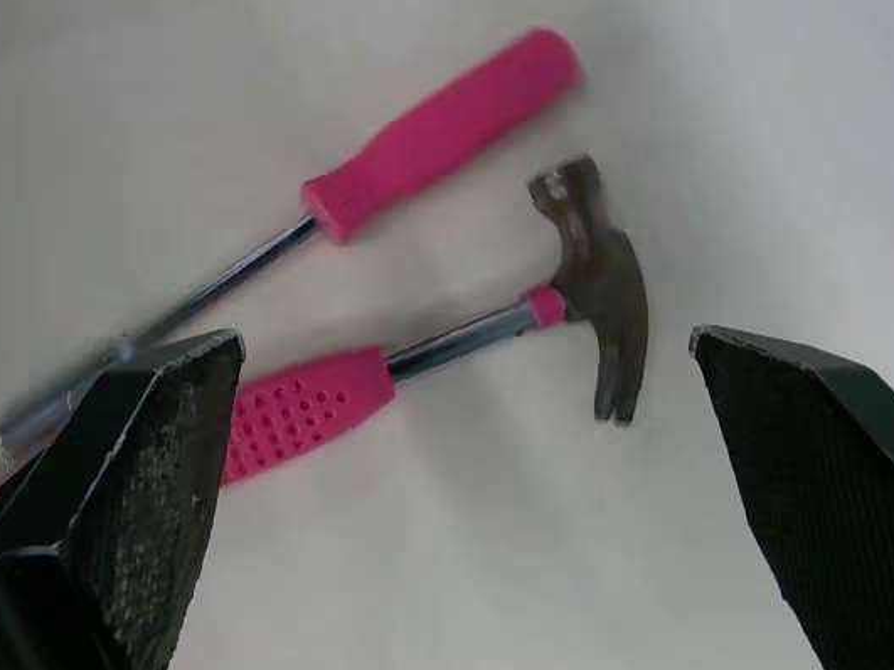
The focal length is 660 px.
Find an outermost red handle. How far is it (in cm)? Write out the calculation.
Position in the image: (509, 90)
Opposite edges: (422, 103), (462, 164)
Span in the image = √((462 - 422)² + (164 - 103)²) = 73 px
True span ≈ 1.9 cm
Distance from the camera = focal length · true span / span in the image = 660 · 1.9 / 73 = 17.2 cm
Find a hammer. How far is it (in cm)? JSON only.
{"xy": [292, 411], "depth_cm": 15.6}
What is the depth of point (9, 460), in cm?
15.3
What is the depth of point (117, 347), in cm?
16.1
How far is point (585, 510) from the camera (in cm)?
17.5
